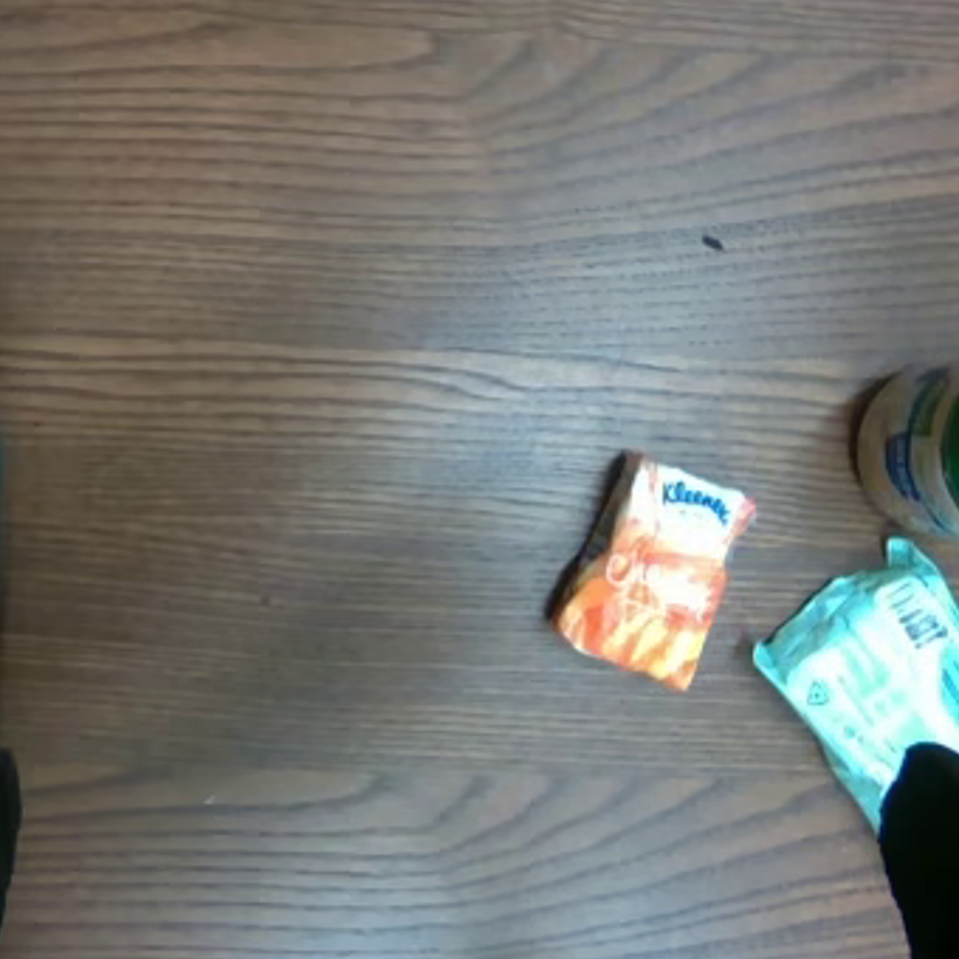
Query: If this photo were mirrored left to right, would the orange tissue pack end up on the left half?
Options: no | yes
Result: yes
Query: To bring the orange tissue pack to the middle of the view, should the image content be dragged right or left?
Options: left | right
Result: left
